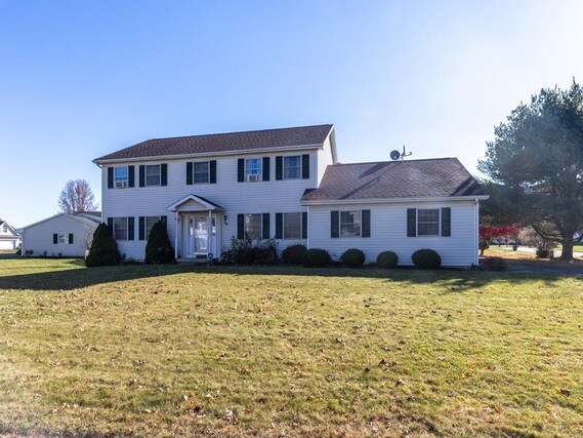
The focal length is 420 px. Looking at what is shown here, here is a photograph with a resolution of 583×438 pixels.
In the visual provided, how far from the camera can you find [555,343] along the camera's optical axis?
6.11m

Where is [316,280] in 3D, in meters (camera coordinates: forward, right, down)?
(12.99, 0.76, 1.91)

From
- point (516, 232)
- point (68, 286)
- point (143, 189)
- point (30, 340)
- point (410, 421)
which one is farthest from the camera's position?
point (516, 232)

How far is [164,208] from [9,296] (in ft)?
39.2

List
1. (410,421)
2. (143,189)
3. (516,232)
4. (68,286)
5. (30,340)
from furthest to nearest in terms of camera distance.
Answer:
(516,232) > (143,189) > (68,286) > (30,340) > (410,421)

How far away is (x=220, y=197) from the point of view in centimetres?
2086

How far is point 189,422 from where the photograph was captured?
3768mm

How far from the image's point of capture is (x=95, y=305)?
894cm

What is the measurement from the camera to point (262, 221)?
2019cm

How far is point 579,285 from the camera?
41.4 feet

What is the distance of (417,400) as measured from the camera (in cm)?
415

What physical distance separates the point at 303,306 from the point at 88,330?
413 cm

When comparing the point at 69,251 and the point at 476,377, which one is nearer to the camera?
the point at 476,377

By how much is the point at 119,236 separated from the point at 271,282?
12.9 metres

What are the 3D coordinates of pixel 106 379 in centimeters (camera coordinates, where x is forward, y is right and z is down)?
(466, -210, 181)

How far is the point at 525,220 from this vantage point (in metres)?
23.6

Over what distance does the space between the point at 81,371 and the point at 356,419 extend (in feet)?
10.7

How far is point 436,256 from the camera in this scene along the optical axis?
1688 centimetres

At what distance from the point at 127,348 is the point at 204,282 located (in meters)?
7.02

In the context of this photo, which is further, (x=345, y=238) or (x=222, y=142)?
(x=222, y=142)

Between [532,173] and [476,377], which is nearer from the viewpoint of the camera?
[476,377]

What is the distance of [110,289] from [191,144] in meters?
12.9

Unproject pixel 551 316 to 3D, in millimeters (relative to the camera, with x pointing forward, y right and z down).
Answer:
(7979, 4879, 1827)
